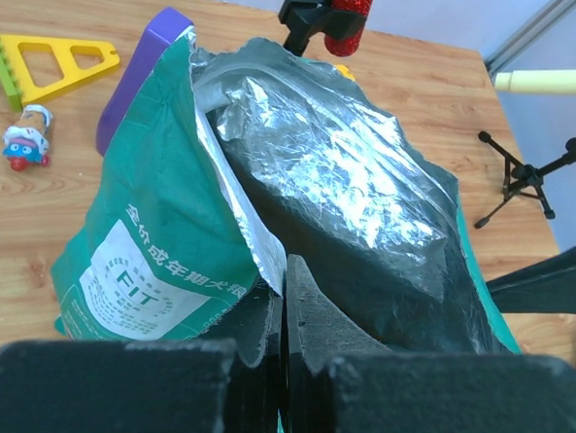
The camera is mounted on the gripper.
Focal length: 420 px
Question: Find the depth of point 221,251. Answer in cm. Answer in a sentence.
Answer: In camera coordinates, point 221,251 has a depth of 14.4 cm.

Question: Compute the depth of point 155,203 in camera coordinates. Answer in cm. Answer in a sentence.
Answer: Point 155,203 lies at roughly 14.7 cm from the camera.

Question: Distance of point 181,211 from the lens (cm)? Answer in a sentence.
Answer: Relative to the camera, point 181,211 sits at a depth of 14.1 cm.

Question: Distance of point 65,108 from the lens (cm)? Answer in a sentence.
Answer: Relative to the camera, point 65,108 sits at a depth of 49.3 cm.

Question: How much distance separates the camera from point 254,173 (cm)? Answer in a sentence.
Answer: Point 254,173 lies at roughly 14.5 cm from the camera.

